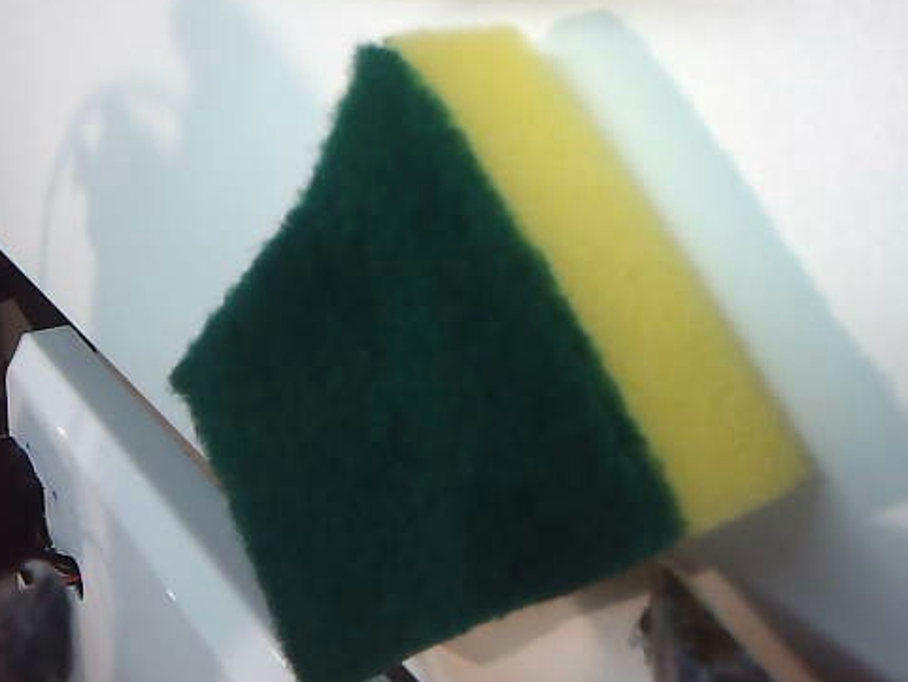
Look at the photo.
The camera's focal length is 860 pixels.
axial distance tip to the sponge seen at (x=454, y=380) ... 2.4 cm.
